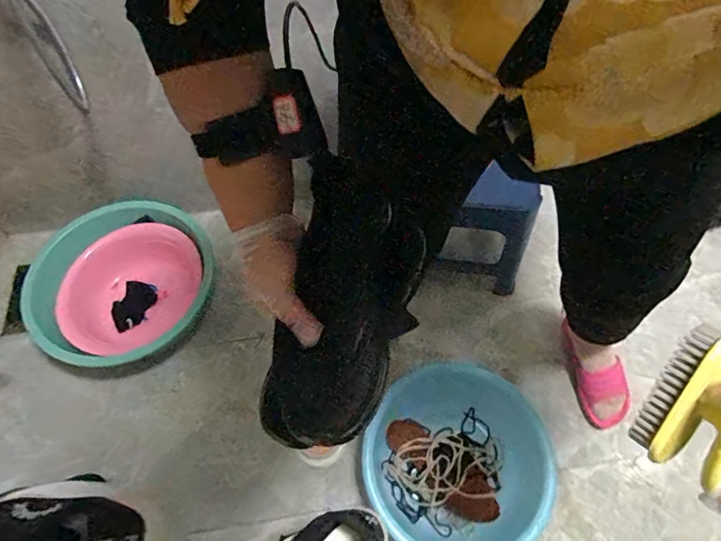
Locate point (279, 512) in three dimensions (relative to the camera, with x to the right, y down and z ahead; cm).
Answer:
(-16.5, 49.6, 96.1)

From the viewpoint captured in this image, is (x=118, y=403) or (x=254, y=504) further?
(x=118, y=403)

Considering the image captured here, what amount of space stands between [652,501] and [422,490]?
48.8 cm

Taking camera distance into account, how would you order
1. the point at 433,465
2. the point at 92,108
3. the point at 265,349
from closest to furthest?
the point at 92,108 → the point at 433,465 → the point at 265,349

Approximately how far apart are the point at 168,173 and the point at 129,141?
12.8cm

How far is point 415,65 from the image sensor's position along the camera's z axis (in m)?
0.371

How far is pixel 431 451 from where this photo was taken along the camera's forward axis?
99.9 cm

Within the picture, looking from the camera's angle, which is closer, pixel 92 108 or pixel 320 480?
pixel 92 108

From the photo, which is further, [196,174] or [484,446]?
[196,174]

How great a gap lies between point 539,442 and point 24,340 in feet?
3.932

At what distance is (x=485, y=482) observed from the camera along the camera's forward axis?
3.200 feet

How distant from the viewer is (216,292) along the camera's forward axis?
113.3 cm

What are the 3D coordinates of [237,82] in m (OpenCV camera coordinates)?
(-0.099, -0.152, 0.376)

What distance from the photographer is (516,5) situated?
236 millimetres

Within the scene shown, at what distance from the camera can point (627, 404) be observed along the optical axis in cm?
101.8

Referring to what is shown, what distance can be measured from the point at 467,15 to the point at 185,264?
3.405ft

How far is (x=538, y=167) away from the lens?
34.4cm

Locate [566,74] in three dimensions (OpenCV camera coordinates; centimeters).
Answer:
(12.6, -12.0, 28.3)

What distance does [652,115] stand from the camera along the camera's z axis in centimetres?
30.3

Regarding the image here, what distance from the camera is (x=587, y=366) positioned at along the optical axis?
994 millimetres

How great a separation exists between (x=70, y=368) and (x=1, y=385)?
5.28 inches

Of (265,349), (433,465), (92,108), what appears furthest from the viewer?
(265,349)

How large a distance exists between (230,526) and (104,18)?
98.4 centimetres
